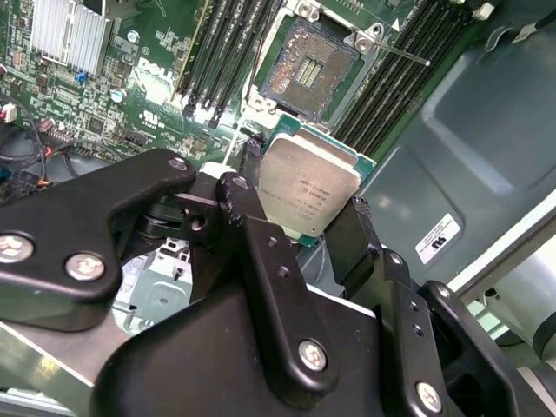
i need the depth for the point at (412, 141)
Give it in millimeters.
264 millimeters

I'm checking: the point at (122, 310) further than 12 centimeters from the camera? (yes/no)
yes

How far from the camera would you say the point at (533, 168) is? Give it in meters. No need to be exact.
0.16 meters

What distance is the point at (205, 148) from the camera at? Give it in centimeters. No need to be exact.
28 centimeters

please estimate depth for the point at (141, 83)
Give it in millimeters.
256 millimeters

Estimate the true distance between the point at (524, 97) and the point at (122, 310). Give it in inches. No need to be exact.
12 inches

